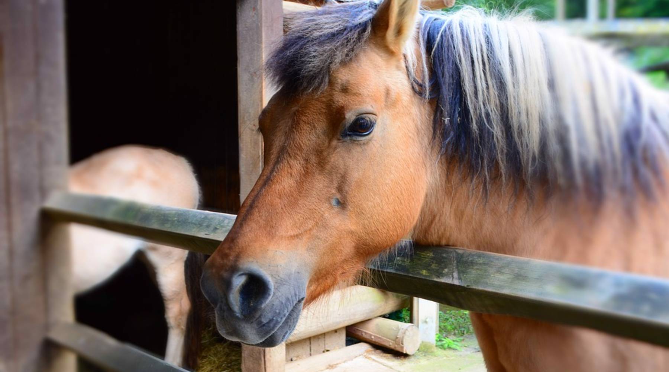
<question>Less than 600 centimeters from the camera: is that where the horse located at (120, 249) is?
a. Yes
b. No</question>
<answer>a</answer>
